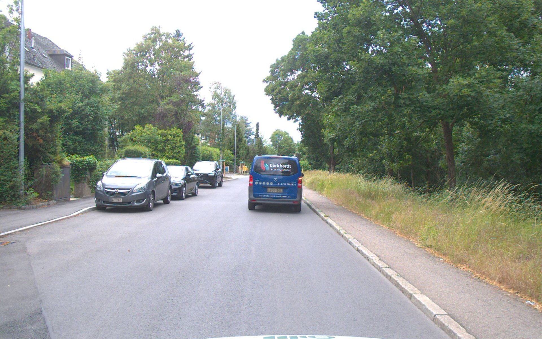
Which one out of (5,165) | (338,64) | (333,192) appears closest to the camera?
(5,165)

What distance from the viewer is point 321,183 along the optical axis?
86.0 feet

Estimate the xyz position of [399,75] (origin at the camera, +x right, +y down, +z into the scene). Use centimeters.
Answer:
(389, -272, 1434)

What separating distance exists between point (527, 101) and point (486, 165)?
7.74 meters

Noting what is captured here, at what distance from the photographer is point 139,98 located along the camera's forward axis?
45190 mm

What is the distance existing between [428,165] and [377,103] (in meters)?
27.0

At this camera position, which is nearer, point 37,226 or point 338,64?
point 37,226

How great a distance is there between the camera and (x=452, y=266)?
7.14m

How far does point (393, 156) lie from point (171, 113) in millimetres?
33414

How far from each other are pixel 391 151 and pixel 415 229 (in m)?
11.4

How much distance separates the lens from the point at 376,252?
7.95 metres

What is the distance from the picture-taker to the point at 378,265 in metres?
7.18

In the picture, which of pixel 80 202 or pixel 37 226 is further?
pixel 80 202

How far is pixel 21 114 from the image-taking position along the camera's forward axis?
13913 millimetres

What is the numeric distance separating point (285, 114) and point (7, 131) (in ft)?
134

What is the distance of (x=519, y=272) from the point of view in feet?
19.2

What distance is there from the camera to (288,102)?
184 feet

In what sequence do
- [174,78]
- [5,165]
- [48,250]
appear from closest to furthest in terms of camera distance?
[48,250] → [5,165] → [174,78]

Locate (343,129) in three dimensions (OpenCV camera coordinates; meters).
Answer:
(2.79, -1.44, 18.63)

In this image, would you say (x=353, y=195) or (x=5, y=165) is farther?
(x=353, y=195)

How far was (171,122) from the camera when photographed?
43.6 metres

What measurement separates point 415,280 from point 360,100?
12251 millimetres

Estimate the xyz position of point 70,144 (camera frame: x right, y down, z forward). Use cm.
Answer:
(-1038, -106, 2305)
